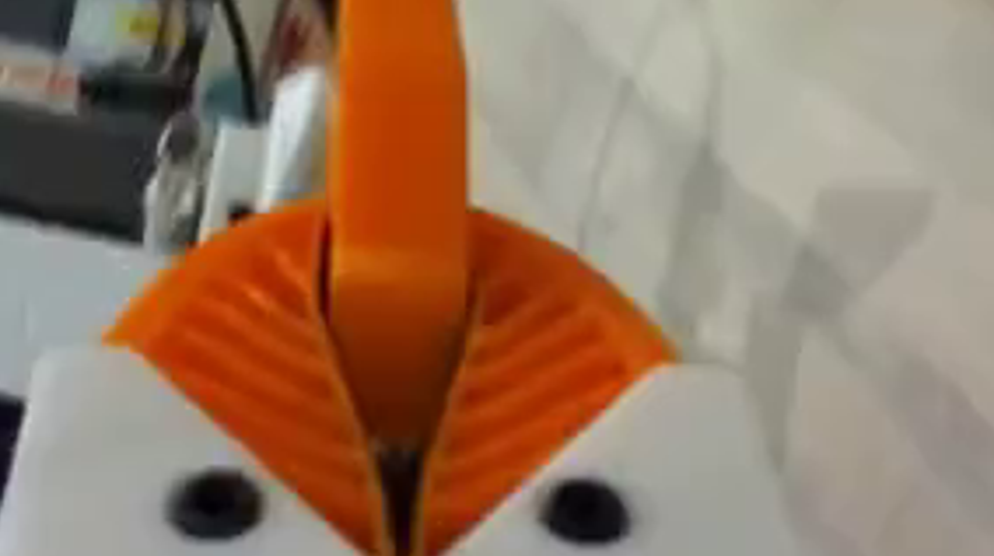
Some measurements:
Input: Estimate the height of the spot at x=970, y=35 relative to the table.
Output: 0.0 in
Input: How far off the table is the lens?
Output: 9.8 in
